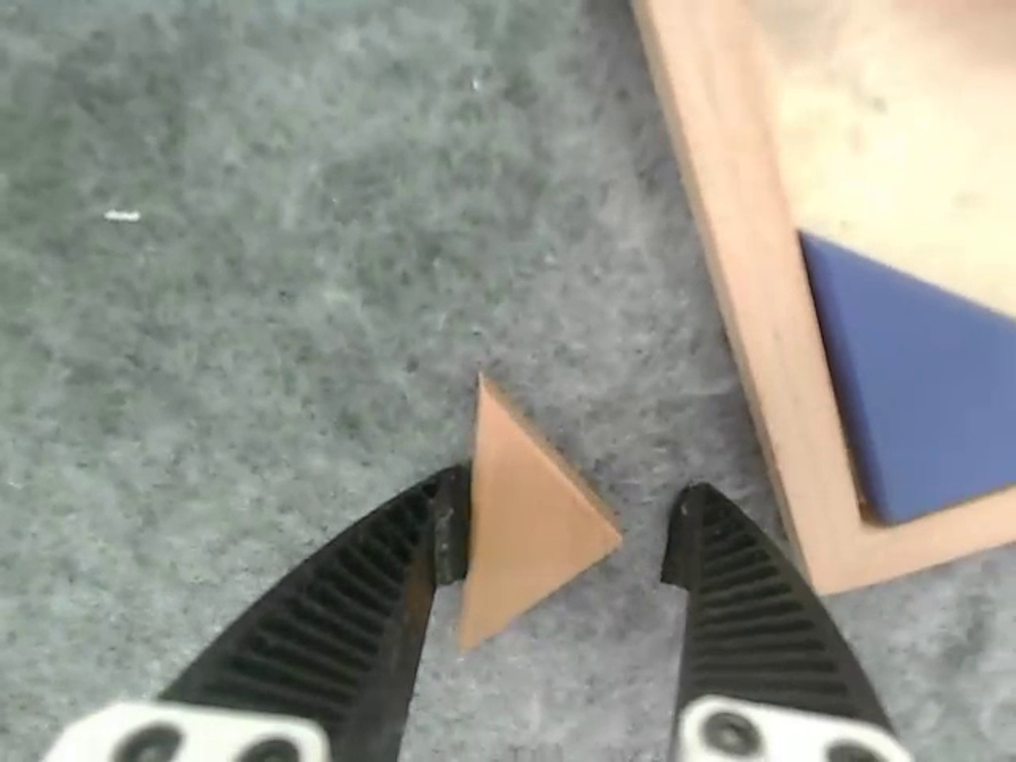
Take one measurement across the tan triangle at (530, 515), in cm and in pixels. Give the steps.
Physical size ≈ 2.2 cm
Edge pixels: (471, 511), (612, 521)
Size in pixels = sqrt((612 - 471)^2 + (521 - 511)^2) = 141 px
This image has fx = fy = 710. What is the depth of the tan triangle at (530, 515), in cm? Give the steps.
Depth = focal length * physical size / size in pixels = 710 * 2.2 / 141 = 11.1 cm
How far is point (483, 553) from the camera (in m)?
0.114
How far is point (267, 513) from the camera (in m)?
0.119
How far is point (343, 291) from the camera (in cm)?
10.4
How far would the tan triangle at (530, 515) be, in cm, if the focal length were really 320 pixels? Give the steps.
Depth = focal length * physical size / size in pixels = 320 * 2.2 / 141 = 5.0 cm
